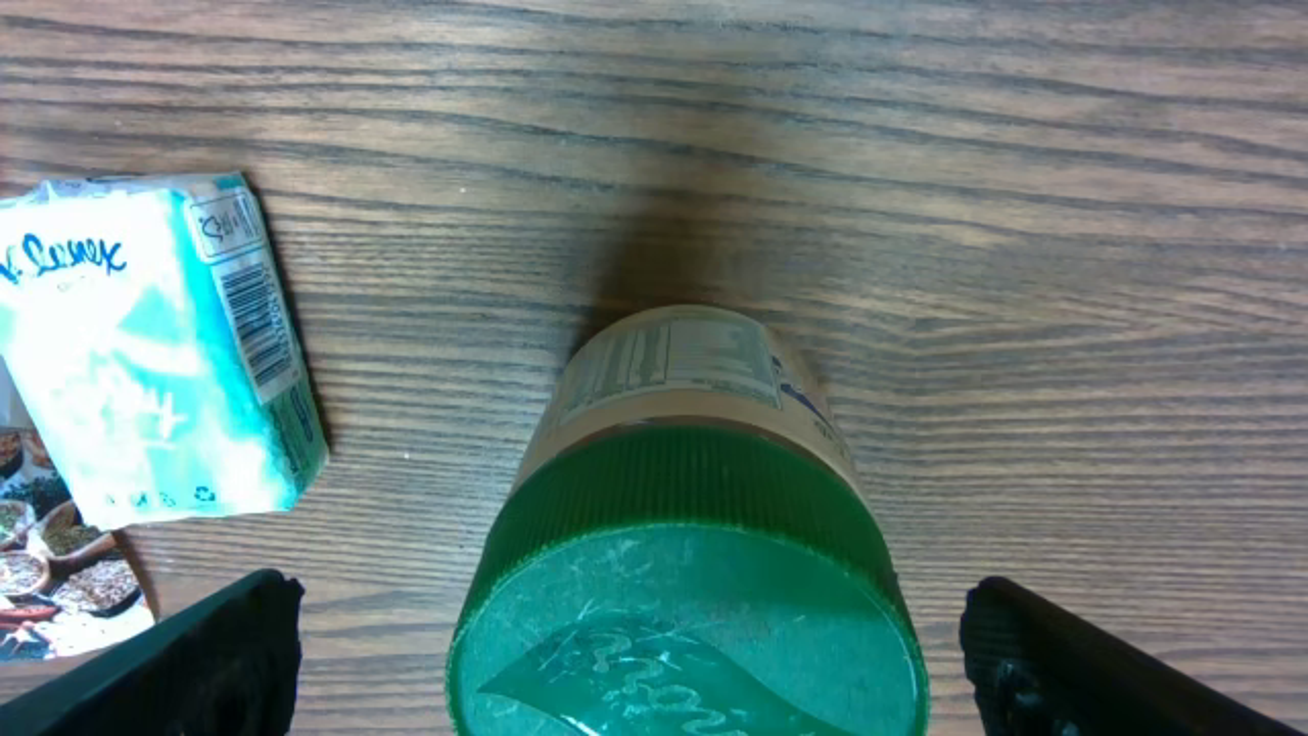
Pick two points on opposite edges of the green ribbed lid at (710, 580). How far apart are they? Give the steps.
Physical size ≈ 5.4 cm
Edges: (473, 580), (894, 580)
Size in pixels = 894 − 473 = 421 px
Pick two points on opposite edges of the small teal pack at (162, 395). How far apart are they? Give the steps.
Physical size ≈ 7.4 cm
Edges: (107, 179), (193, 515)
Size in pixels = √((193 − 107)² + (515 − 179)²) = 347 px
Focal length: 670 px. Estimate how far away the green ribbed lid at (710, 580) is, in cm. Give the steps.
Depth = focal length × physical size / size in pixels = 670 × 5.4 / 421 = 8.6 cm
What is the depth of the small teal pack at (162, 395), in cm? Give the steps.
Depth = focal length × physical size / size in pixels = 670 × 7.4 / 347 = 14.3 cm
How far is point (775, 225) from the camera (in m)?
0.146
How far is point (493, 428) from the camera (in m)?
0.169
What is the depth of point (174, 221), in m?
0.129
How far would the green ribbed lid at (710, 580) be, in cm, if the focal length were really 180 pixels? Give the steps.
Depth = focal length × physical size / size in pixels = 180 × 5.4 / 421 = 2.3 cm
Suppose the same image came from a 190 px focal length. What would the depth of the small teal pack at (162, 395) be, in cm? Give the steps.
Depth = focal length × physical size / size in pixels = 190 × 7.4 / 347 = 4.1 cm
